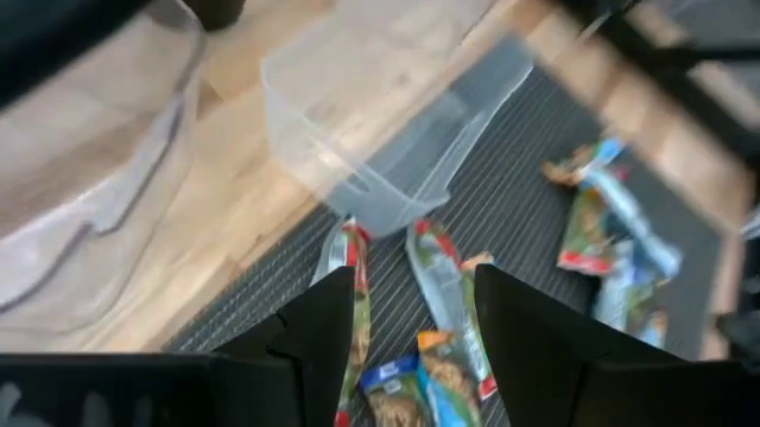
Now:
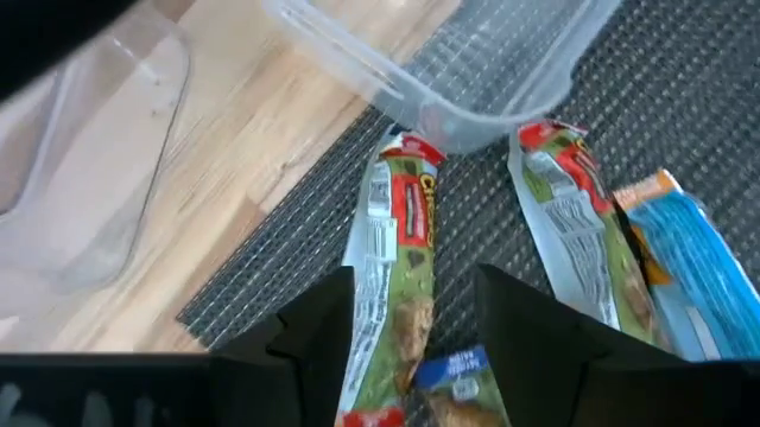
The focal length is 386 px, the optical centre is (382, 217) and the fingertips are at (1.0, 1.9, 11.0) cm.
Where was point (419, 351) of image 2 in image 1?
[363, 360]
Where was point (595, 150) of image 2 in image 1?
[450, 240]
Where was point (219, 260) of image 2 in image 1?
[201, 304]
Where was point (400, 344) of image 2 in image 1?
[351, 354]
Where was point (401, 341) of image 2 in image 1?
[353, 351]
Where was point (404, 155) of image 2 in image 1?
[353, 231]
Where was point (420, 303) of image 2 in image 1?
[362, 327]
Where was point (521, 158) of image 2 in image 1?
[415, 239]
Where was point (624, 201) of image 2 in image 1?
[469, 265]
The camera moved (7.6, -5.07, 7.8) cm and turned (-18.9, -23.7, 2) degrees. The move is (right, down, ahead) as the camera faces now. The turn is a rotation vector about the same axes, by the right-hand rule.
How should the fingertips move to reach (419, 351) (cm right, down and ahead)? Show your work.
In image 1: (363, 360)
Lens distortion: small
Corrected for the turn = (363, 360) rotated by (18.9, 23.7, -2) degrees = (529, 228)
Shift in y = 228 - 351 = -123 px
Pixels from centre = 228 - 217 = 11 px
Depth = (focal length · move down - pixels from centre · move ahead) / shift = (386 · (-5.07) - 11 · 7.8) / (-123) = (-1957.02 - 85.8) / (-123) = -2042.82 / (-123) = 16.6 cm
Right of the camera = (x - centre x) · depth / focal length = (419 - 382) · 16.6 / 386 = 1.6 cm
Down from the camera = (y - centre y) · depth / focal length = (351 - 217) · 16.6 / 386 = 5.8 cm
Offset = (right, down, depth) - fingertips = (1.6, 5.8, 16.6) - (1.0, 1.9, 11.0) = (0.6, 3.9, 5.6) cm
Between the fingers? no
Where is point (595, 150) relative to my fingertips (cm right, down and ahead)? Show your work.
In image 1: (450, 240)
Lens distortion: small
Corrected for the turn = (450, 240) rotated by (18.9, 23.7, -2) degrees = (647, 94)
Shift in y = 94 - 150 = -56 px
Pixels from centre = 94 - 217 = -123 px
Depth = (focal length · move down - pixels from centre · move ahead) / shift = (386 · (-5.07) - (-123) · 7.8) / (-56) = (-1957.02 - (-959.4)) / (-56) = -997.62 / (-56) = 17.8 cm
Right of the camera = (x - centre x) · depth / focal length = (595 - 382) · 17.8 / 386 = 9.8 cm
Down from the camera = (y - centre y) · depth / focal length = (150 - 217) · 17.8 / 386 = -3.1 cm
Offset = (right, down, depth) - fingertips = (9.8, -3.1, 17.8) - (1.0, 1.9, 11.0) = (8.8, -5.0, 6.8) cm
Between the fingers? no
